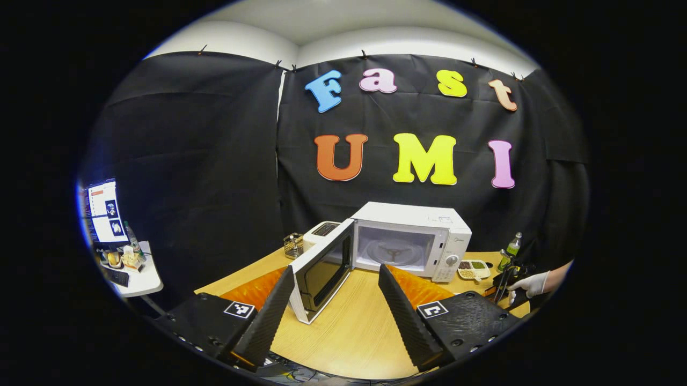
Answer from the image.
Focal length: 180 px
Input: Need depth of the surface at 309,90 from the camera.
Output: Around 879 mm
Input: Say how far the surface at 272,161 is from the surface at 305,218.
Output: Around 429 mm
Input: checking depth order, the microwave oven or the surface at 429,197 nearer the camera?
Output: The microwave oven
